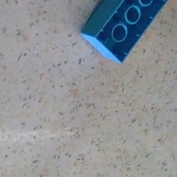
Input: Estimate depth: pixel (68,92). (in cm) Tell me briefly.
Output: Along the camera's viewing axis, pixel (68,92) is 26.1 cm out.
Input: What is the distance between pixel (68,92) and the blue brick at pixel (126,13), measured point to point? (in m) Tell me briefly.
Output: The distance separating pixel (68,92) and the blue brick at pixel (126,13) is roughly 0.071 m.
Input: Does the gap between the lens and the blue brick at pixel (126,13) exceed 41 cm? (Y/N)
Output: N
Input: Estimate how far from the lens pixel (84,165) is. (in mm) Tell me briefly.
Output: The range from the camera to pixel (84,165) is 290 mm.
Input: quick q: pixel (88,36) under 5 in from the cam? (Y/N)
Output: N
